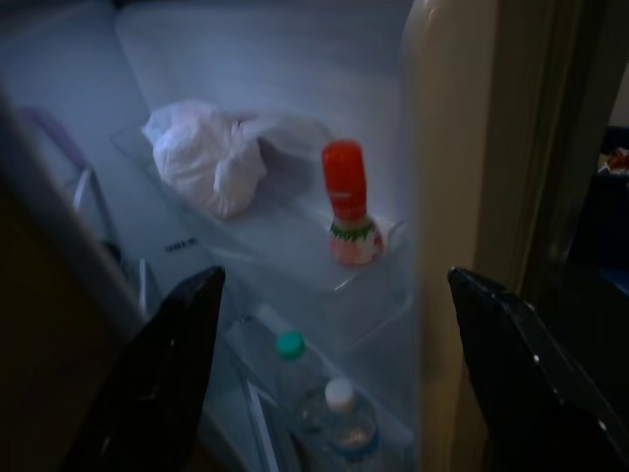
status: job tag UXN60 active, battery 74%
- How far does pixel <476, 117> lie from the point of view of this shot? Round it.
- 16cm from the camera.
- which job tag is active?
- UXN60
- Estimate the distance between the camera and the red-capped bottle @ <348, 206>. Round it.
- Roughly 24cm from the viewpoint.
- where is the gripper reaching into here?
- It's reaching into what looks like an open fridge with shelves.
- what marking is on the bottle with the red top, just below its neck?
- a jagged green band
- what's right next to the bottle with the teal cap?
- a clear bottle with a white cap
